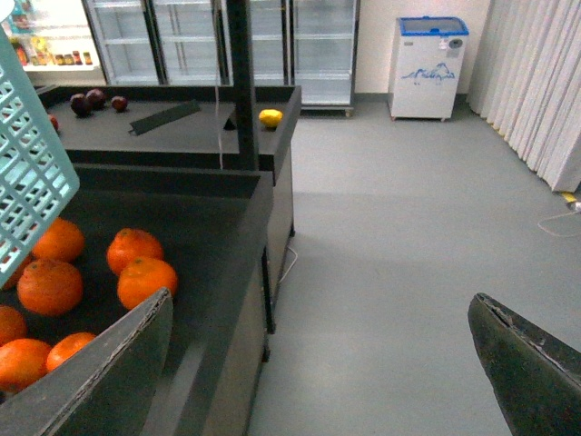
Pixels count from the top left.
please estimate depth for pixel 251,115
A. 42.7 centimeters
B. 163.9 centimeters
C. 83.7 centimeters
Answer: C
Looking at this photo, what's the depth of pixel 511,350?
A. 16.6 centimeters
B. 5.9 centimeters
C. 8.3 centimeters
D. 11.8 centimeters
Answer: C
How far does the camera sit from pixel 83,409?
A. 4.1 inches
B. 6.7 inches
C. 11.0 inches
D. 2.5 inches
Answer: D
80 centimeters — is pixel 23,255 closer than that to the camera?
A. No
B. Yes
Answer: B
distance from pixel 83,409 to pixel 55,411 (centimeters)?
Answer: 0.5 centimeters
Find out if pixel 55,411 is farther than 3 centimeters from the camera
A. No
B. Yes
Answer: B
